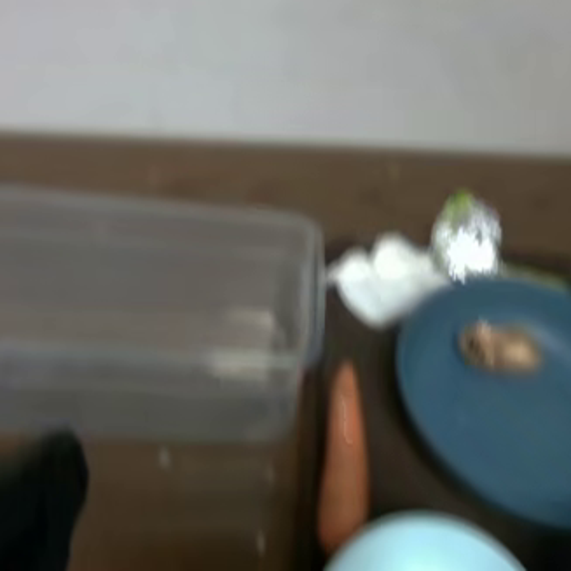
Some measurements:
(1) fingers -> the carrot: lateral, vertical, depth? A rough figure will do. Use a full sentence.
Solution: In gripper coordinates, the offset from the fingertips to the carrot is 8 mm left, 192 mm down and 160 mm forward.
(2) Tell me the distance from the viewpoint to the blue plate at (524, 432). A rough figure will do. Use a full sentence.
Solution: The camera is separated from the blue plate at (524, 432) by 403 mm.
(3) What's the sideways correction so the jaws line up with the blue plate at (524, 432)? A rough figure will do. Use a full sentence.
Solution: The lateral offset of the blue plate at (524, 432) from the gripper fingertips is 120 mm right.
